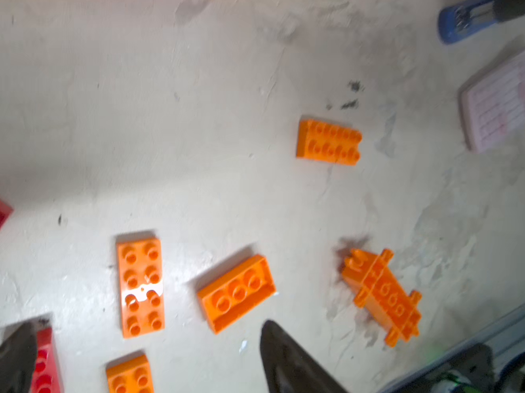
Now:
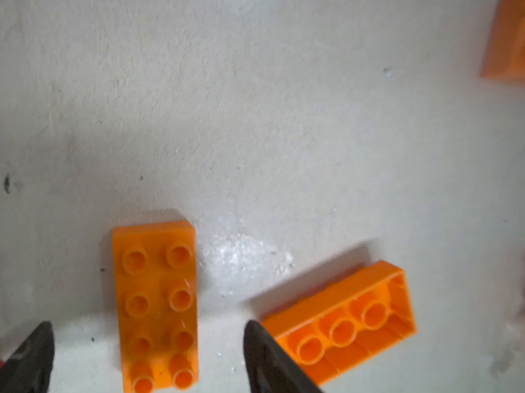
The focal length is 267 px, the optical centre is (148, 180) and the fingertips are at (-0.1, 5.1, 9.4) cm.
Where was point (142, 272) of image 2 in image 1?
[134, 264]
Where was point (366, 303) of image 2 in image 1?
[250, 276]
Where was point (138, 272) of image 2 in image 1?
[132, 265]
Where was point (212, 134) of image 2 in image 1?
[167, 190]
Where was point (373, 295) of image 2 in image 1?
[253, 272]
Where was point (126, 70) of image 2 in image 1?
[123, 159]
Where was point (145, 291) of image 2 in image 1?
[136, 275]
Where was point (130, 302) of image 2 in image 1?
[127, 281]
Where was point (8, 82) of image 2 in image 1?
[63, 167]
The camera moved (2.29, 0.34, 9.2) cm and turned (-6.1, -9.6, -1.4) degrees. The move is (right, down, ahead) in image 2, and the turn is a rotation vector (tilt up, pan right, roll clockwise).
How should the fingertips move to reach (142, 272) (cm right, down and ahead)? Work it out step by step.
Match in image 1: (134, 264)
Lens distortion: small, but non-square pixels can throw off triangulation
Depth by eye ≈ 9.8 cm
Right of the camera ≈ -0.2 cm
Down from the camera ≈ 3.2 cm
From the fingertips = (right, down, depth) − fingertips = (-0.2, 3.2, 9.8) − (-0.1, 5.1, 9.4) = (-0.1, -1.9, 0.4) cm
Would the fingertips close on that exact spot? maybe
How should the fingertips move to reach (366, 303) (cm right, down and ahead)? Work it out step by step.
Match in image 1: (250, 276)
Lens distortion: small
With the camera's turn undone = (250, 276) rotated by (6.1, 9.6, 1.4) degrees = (298, 254)
Disparity in x = 298 − 366 = -68 px
Pixels from centre = 298 − 148 = 150 px
Depth = (focal length × move right − pixels from centre × move ahead) / disparity = (267 × 2.29 − 150 × 9.2) / (-68) = (611.43 − 1380) / (-68) = -768.57 / (-68) = 11.3 cm
Right of the camera ≈ 9.3 cm
Down from the camera ≈ 4.9 cm
From the fingertips = (right, down, depth) − fingertips = (9.3, 4.9, 11.3) − (-0.1, 5.1, 9.4) = (9.4, -0.2, 1.9) cm
Would the fingertips close on that exact spot? no
